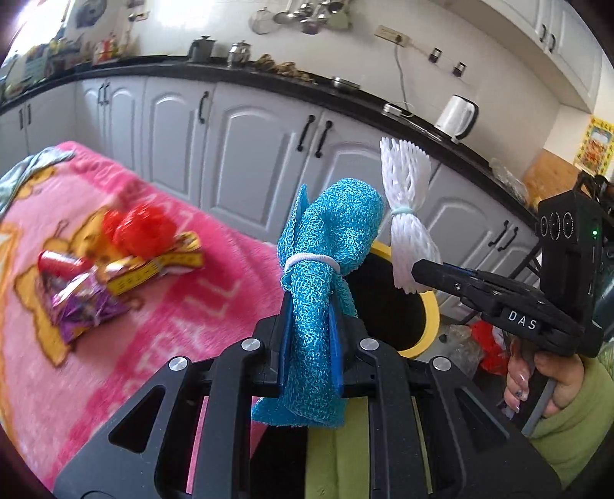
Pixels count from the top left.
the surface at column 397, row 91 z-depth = 37 inches
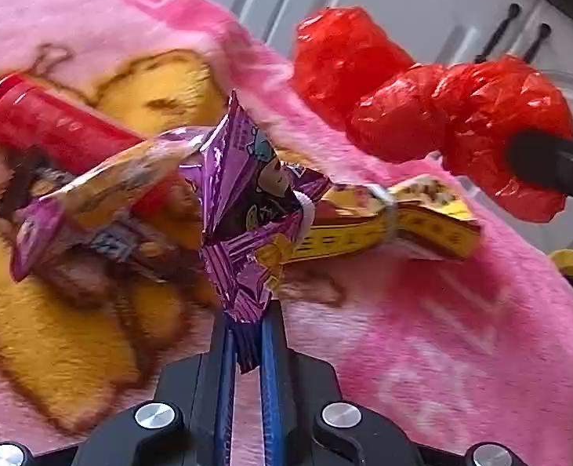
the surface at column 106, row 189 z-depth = 6 inches
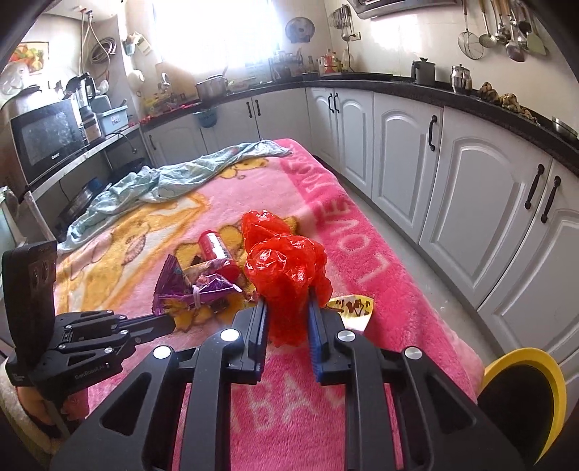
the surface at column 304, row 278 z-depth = 4 inches
